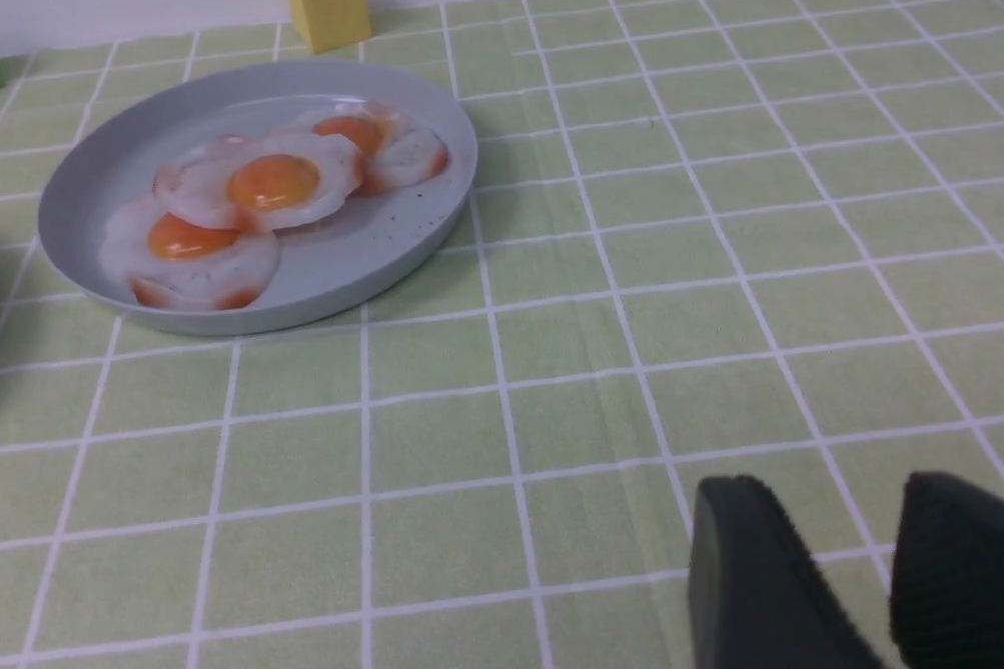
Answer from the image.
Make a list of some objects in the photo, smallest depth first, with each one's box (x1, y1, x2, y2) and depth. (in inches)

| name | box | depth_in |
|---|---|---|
| fried egg | [98, 194, 280, 311] | 14.8 |
| gray plate | [38, 60, 477, 335] | 14.9 |
| fried egg | [153, 133, 364, 232] | 15.1 |
| fried egg | [282, 102, 448, 196] | 16.3 |

